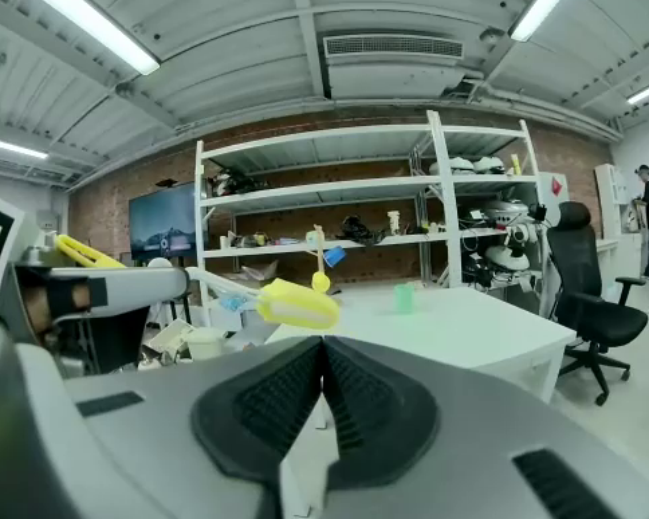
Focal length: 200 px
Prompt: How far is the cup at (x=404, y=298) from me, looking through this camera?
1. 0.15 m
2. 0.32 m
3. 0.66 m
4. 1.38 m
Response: 3.

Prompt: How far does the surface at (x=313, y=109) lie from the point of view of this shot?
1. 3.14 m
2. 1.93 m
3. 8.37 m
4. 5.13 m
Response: 2.

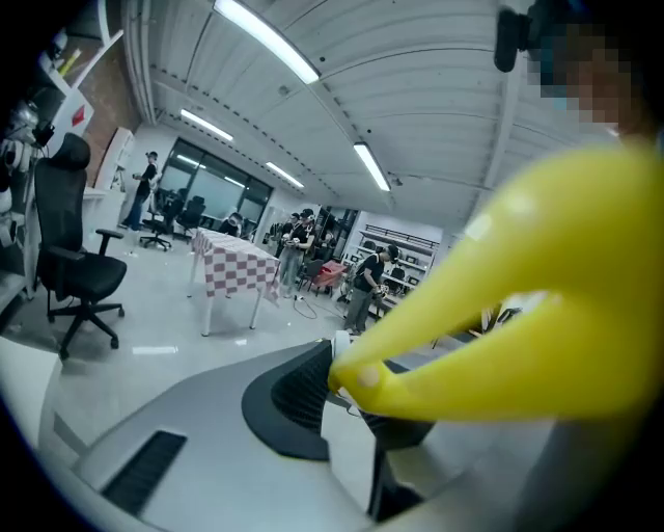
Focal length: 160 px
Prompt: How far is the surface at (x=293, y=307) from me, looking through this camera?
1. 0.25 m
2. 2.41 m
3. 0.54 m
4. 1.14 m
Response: 2.

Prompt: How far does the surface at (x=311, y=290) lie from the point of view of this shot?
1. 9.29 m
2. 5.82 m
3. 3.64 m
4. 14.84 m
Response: 3.

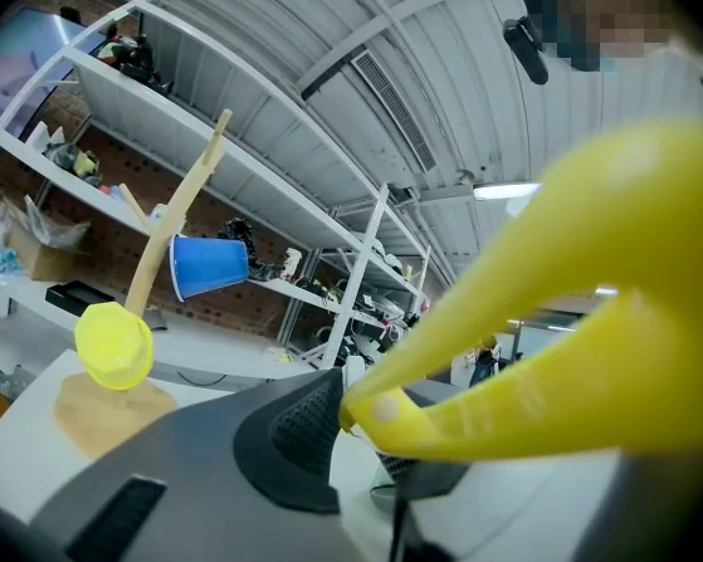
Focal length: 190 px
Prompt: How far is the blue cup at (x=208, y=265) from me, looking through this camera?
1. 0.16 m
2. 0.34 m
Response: 1.

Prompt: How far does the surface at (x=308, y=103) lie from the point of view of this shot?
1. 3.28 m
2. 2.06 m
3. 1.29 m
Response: 3.

